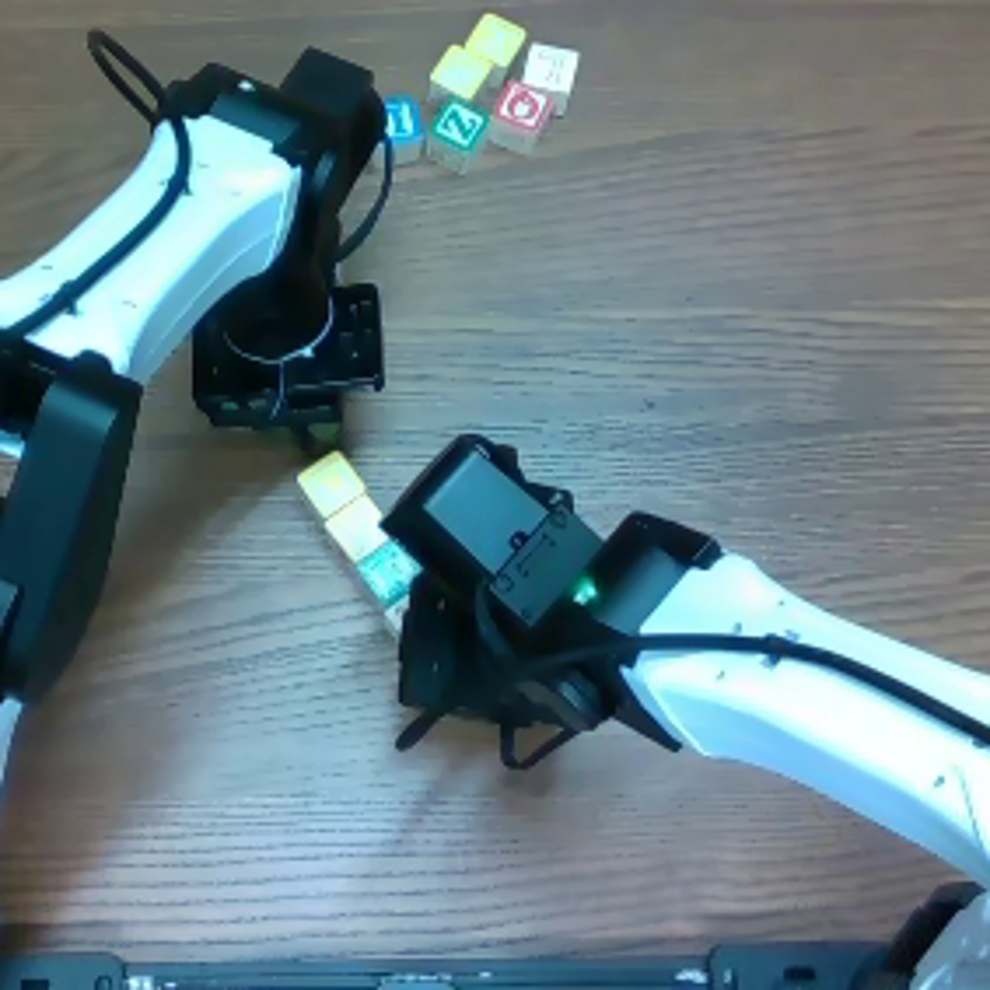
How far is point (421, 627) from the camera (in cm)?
78.3
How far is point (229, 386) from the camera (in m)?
0.832
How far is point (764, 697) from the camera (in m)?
0.540
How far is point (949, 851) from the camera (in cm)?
49.4
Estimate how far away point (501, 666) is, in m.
0.739
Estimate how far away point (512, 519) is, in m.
0.678
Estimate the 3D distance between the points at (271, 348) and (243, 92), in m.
0.155
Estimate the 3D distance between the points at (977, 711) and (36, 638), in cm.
29.4
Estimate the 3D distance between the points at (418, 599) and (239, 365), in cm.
15.3
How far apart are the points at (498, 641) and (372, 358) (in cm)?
16.9
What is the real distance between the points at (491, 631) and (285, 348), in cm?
17.3
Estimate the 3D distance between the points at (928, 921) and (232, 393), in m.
0.405
